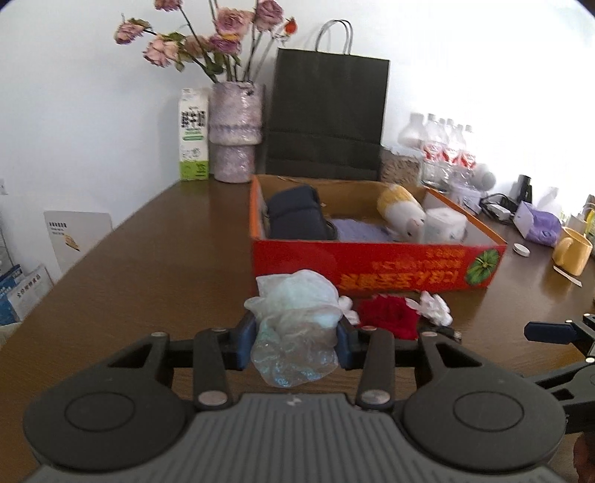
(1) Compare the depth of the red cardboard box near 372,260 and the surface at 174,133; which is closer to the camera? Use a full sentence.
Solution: Between the red cardboard box near 372,260 and the surface at 174,133, the one closer to the camera is the red cardboard box near 372,260.
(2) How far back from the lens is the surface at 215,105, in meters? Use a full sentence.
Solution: From where the picture was taken, the surface at 215,105 is about 0.551 metres away.
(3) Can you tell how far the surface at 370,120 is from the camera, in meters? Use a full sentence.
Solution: Judging by eye, the surface at 370,120 is 0.546 metres from the camera.
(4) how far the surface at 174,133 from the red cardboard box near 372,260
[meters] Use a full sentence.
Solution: The surface at 174,133 and the red cardboard box near 372,260 sit about 0.682 metres from each other.
